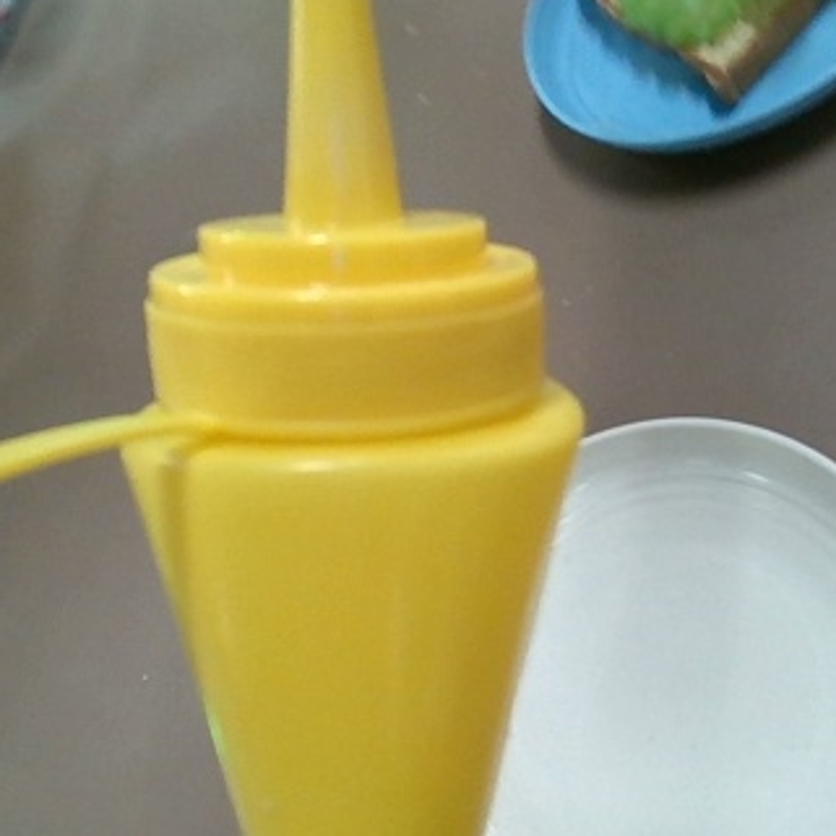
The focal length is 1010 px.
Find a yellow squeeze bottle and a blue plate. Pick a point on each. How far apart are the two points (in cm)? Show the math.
Yellow squeeze bottle: pixel (352, 524), depth ≈ 8.9 cm
Blue plate: pixel (608, 87), depth ≈ 43.9 cm
Gap in the image plane ≈ 20.6 cm
Depth gap = 43.9 - 8.9 = 35.0 cm
Straight-line distance = sqrt(gap in the image plane^2 + depth gap^2) = sqrt(20.6^2 + 35.0^2) = 40.6 cm
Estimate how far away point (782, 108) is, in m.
0.380
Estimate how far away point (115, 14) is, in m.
0.735
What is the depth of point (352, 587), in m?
0.091
